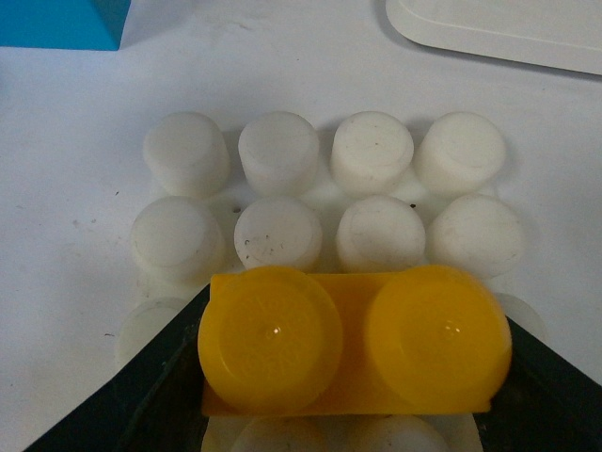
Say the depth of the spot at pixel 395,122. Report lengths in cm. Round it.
about 12 cm

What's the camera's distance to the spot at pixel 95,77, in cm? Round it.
about 15 cm

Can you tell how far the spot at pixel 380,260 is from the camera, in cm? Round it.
about 10 cm

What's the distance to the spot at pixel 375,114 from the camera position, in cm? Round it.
about 12 cm

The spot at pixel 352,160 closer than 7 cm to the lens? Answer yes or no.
no

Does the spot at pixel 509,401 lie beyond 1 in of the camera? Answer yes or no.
yes

